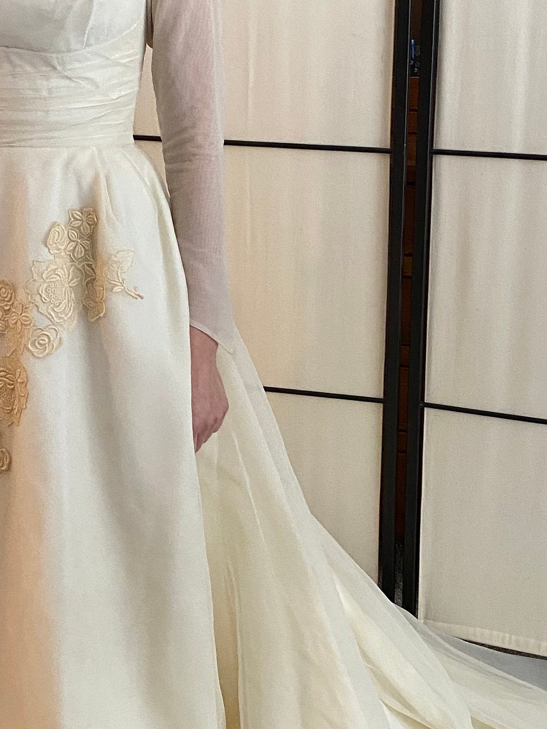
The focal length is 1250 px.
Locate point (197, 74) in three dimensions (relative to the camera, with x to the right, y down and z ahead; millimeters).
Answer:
(-82, -314, 1351)

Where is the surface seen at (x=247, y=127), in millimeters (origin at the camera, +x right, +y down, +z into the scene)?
(-41, -375, 1981)

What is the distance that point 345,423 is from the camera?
6.86ft

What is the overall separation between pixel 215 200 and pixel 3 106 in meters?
0.25

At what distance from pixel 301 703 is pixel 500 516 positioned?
2.20 feet

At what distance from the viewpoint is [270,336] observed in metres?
2.08

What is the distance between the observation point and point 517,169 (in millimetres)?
1892

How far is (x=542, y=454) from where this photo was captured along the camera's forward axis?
2.02 m

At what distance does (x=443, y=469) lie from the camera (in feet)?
6.85

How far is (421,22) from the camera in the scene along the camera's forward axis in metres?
1.88

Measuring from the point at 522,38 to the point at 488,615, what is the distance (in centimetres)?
95

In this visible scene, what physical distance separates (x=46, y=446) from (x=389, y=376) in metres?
0.82

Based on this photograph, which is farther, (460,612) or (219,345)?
(460,612)

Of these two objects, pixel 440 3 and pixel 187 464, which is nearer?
pixel 187 464

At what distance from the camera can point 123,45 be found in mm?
1341

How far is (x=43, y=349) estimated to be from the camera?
4.35 ft

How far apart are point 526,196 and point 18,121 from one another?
34.1 inches

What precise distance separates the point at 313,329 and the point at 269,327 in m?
0.08

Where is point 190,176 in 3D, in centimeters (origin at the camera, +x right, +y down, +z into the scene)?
(-9, -21, 138)

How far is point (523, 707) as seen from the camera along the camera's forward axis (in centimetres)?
181
